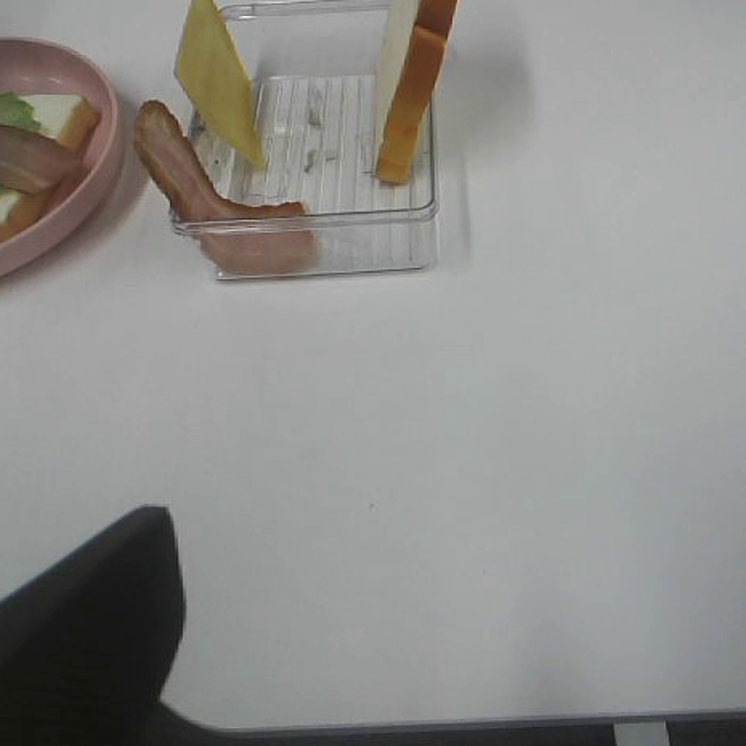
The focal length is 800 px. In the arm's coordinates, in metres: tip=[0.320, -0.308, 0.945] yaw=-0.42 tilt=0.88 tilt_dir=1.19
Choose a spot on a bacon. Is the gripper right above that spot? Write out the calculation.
Bacon: at (13, 158)
Going straight down, the gripper lands at: (467, 701)
Gap right in the image ~ -0.252 m
Gap up in the image ~ 0.284 m
Image right, in the arm's axes = (cos(yaw), sin(yaw)) = (cos(-0.42), sin(-0.42)) = (0.913, -0.408)
Image up, in the arm's axes = (-sin(yaw), cos(yaw)) = (0.408, 0.913)
Move = gap right * image right + gap up * image up = -0.252 * (0.913, -0.408) + 0.284 * (0.408, 0.913) = (-0.114, 0.362) m
Goal = tip + move = (0.320, -0.308) + (-0.114, 0.362) = (0.206, 0.054) m
Distance to move = sqrt((-0.114)**2 + 0.362**2) = 0.380 m
Lined up (within 0.02 m)? 0.380 >= 0.02, so no
